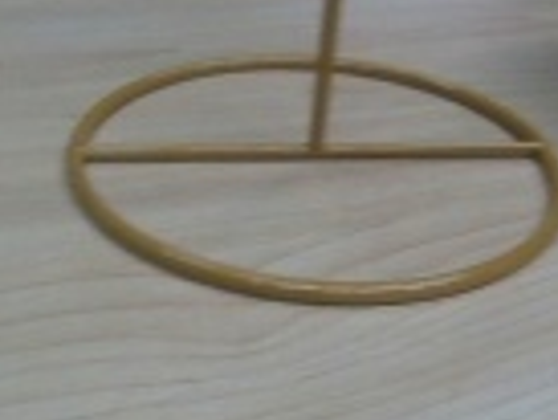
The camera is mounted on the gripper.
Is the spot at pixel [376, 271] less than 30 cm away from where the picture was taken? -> Yes
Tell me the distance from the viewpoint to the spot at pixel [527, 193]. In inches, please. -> 11.2 in
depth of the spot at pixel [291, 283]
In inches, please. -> 9.0 in
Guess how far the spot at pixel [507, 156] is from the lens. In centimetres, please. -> 30.5 cm
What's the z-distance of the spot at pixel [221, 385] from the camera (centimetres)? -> 19.8 cm
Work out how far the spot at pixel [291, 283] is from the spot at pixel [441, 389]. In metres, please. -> 0.049 m
